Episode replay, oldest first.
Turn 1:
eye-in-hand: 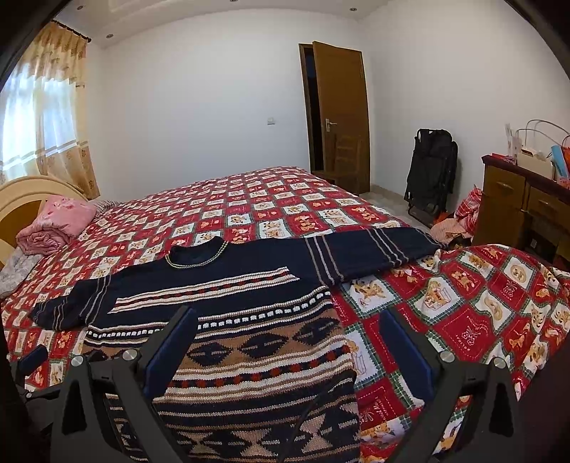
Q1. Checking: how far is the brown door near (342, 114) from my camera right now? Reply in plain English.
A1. In camera coordinates, the brown door near (342, 114) has a depth of 2.15 m.

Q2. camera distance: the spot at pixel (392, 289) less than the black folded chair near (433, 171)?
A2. Yes

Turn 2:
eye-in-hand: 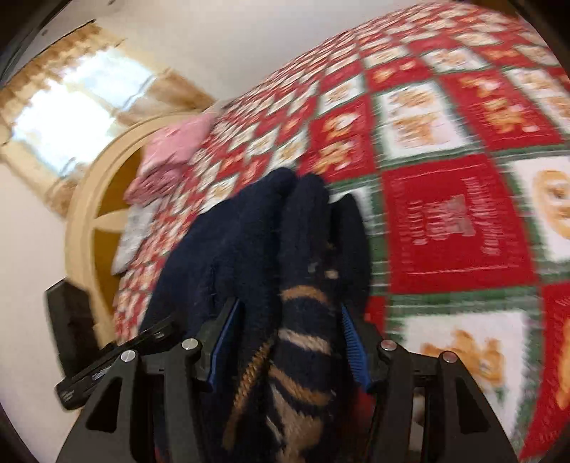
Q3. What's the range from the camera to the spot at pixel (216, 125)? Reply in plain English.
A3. In camera coordinates, the spot at pixel (216, 125) has a depth of 1.06 m.

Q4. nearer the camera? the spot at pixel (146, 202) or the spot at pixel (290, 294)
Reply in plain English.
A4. Weighing the spot at pixel (146, 202) against the spot at pixel (290, 294) for camera distance, the nearer is the spot at pixel (290, 294).

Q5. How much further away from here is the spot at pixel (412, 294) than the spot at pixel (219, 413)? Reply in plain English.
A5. In this image, the spot at pixel (412, 294) is behind the spot at pixel (219, 413) by roughly 0.02 m.

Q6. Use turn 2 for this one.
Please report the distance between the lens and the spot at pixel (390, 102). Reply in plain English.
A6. The spot at pixel (390, 102) is at a depth of 0.18 m.

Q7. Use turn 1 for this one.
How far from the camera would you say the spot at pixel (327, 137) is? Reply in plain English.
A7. The camera sees the spot at pixel (327, 137) at a depth of 2.21 m.

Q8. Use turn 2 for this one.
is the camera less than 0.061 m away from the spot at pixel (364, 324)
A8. No

